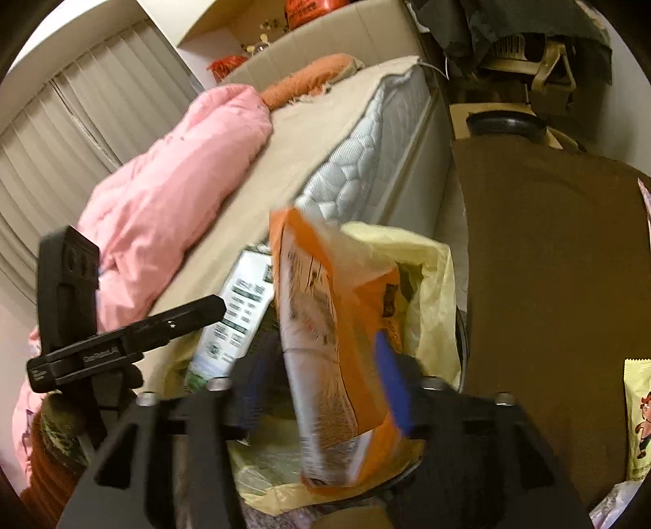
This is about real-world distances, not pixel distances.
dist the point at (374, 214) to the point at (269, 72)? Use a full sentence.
distance from the point at (374, 214) to the point at (269, 72) is roughly 1205 mm

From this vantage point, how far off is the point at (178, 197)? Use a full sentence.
The z-distance from the camera to the point at (178, 197) is 321 mm.

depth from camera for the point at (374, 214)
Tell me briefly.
The depth at the point at (374, 214) is 468 mm.

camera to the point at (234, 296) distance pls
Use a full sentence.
The point at (234, 296) appears at a camera distance of 197 mm.

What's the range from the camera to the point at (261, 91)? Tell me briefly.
The depth at the point at (261, 91) is 1158 mm.

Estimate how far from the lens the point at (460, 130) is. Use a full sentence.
Looking through the camera, the point at (460, 130) is about 576 mm away.

